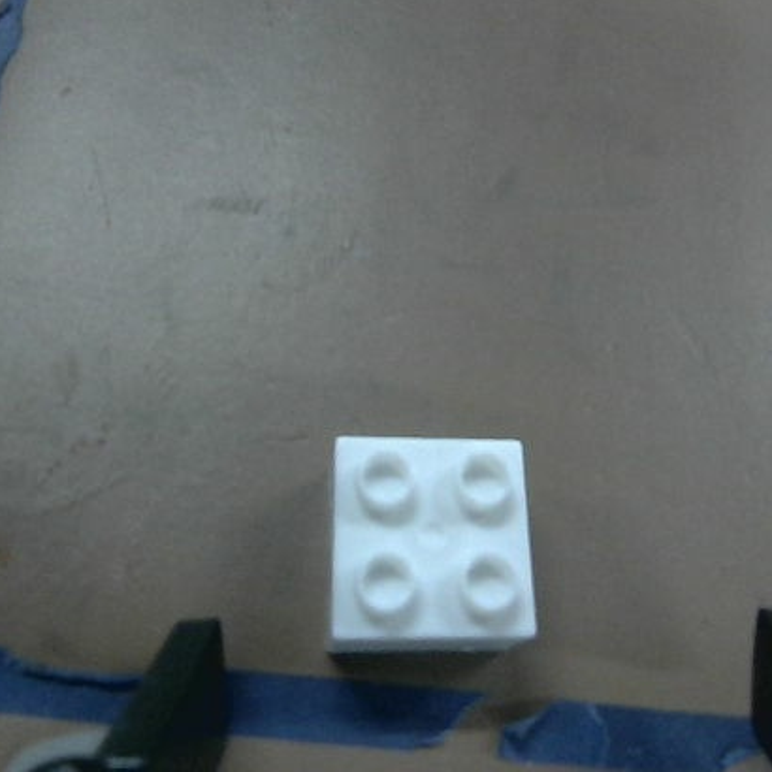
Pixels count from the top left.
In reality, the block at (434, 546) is 3.1 cm wide.
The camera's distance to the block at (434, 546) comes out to 13.8 cm.
